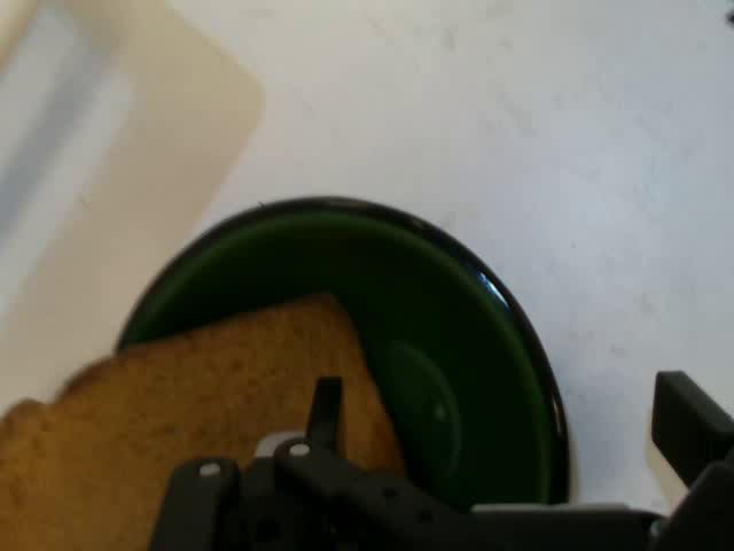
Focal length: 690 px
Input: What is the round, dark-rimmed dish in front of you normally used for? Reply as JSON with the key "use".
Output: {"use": "holding or serving food"}
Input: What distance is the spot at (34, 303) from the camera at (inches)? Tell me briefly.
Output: 12.5 inches or so.
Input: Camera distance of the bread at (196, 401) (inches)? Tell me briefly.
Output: Around 8.7 inches.
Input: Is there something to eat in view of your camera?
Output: Yes, there is something to eat in view.
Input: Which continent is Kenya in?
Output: Kenya is in Africa.
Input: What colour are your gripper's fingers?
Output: Mostly black
